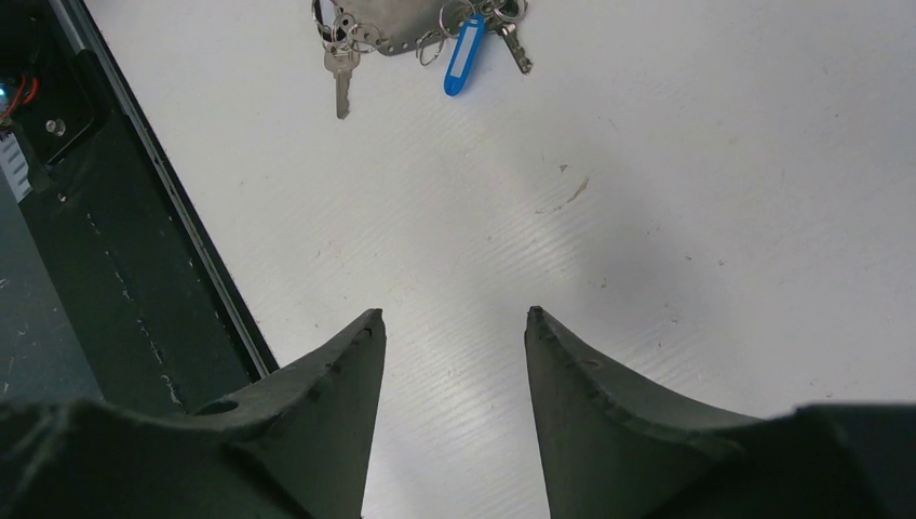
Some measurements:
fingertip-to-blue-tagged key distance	0.200 metres.
